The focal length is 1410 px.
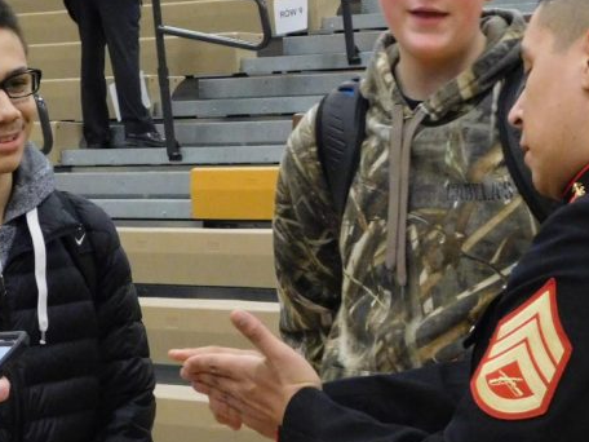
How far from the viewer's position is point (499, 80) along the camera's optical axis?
1911 millimetres

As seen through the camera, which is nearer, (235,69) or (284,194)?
(284,194)

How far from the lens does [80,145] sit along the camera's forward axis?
22.3 ft

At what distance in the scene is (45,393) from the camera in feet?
7.18

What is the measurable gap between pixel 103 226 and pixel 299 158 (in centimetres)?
43

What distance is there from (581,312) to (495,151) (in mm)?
519

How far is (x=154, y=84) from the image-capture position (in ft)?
23.2

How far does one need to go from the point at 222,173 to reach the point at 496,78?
376 centimetres

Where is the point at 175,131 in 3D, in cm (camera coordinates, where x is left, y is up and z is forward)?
(55, 41, 647)

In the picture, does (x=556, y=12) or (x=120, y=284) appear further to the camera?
(x=120, y=284)

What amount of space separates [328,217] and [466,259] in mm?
282

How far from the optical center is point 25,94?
2318 millimetres

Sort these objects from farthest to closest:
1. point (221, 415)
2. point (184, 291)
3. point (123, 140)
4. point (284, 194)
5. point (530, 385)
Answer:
point (123, 140) > point (184, 291) > point (284, 194) > point (221, 415) > point (530, 385)

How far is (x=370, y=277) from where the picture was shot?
1940 mm

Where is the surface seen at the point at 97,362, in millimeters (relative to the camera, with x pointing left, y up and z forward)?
(321, -231, 2296)

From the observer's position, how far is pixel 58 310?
222 cm

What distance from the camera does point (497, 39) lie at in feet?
6.45

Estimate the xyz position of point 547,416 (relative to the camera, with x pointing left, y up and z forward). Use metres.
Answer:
(-0.24, -0.19, 1.38)

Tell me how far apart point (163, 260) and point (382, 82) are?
3.38 meters

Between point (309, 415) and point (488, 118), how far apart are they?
51cm

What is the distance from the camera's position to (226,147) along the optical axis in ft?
19.8

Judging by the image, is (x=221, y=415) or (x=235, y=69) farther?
(x=235, y=69)

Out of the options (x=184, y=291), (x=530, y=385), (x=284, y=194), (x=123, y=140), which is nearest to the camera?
(x=530, y=385)
